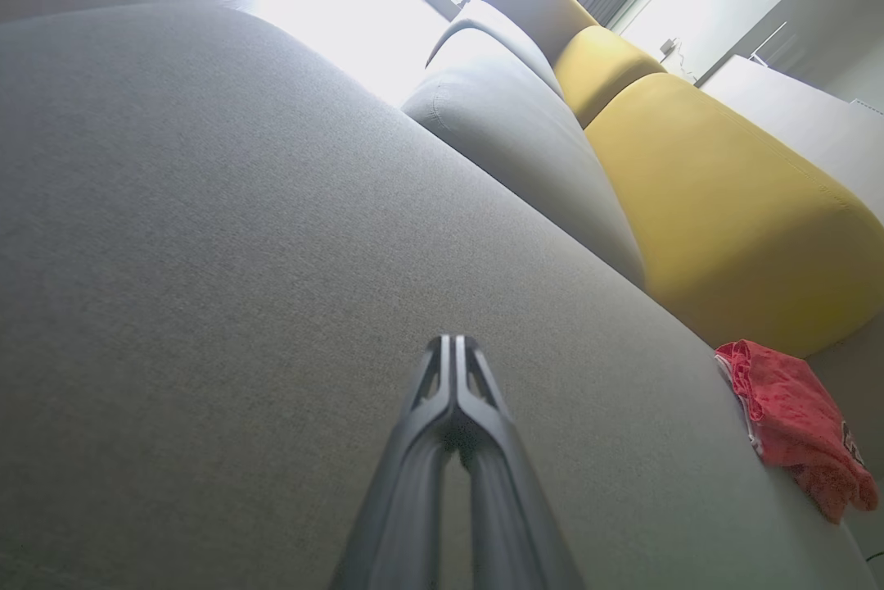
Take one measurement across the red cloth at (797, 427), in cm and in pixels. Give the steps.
True size ≈ 22.9 cm
Edge pixels: (755, 343), (841, 516)
Size in pixels = √((841 − 755)² + (516 − 343)²) = 193 px
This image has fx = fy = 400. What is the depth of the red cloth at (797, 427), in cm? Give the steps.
Distance = focal length × true size ÷ size in pixels = 400 × 22.9 ÷ 193 = 47.5 cm
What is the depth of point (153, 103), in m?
0.226
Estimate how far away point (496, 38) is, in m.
1.534
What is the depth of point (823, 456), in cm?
42.8
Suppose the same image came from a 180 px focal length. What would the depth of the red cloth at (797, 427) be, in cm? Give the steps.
Distance = focal length × true size ÷ size in pixels = 180 × 22.9 ÷ 193 = 21.4 cm
